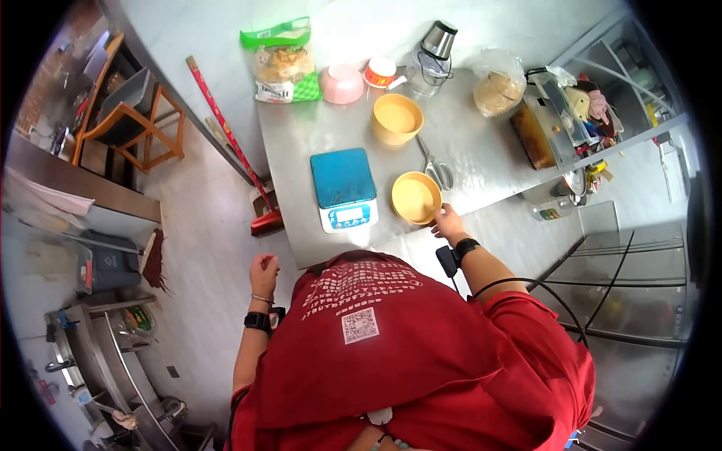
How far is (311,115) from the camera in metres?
0.663

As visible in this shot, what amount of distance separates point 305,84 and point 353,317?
61.4 centimetres

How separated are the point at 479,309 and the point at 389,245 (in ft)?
4.223

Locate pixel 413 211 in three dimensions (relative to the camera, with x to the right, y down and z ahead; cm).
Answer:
(17.1, -5.2, 63.1)

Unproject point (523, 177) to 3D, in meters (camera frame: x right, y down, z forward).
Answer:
(0.680, -0.208, 0.717)

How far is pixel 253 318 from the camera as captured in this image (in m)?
0.426

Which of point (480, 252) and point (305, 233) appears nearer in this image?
point (480, 252)

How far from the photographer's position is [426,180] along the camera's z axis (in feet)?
2.013

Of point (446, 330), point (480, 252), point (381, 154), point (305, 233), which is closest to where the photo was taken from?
point (446, 330)

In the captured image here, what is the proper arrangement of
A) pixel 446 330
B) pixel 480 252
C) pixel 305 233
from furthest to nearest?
pixel 305 233
pixel 480 252
pixel 446 330

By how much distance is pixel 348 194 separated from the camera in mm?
566

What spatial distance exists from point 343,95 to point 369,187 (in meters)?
0.327

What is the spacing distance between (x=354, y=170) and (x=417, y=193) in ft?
0.675

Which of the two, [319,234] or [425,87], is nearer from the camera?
[319,234]

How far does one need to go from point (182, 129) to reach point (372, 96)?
1.571 m

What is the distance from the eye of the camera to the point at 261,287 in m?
0.470

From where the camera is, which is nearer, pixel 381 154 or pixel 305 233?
pixel 305 233

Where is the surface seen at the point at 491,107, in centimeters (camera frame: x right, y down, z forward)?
(52.4, -46.3, 67.0)

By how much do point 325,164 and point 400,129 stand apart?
239 mm

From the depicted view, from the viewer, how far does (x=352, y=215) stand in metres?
0.590

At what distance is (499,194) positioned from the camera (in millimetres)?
696

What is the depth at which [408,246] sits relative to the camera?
145.7 cm

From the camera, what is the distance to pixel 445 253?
491mm
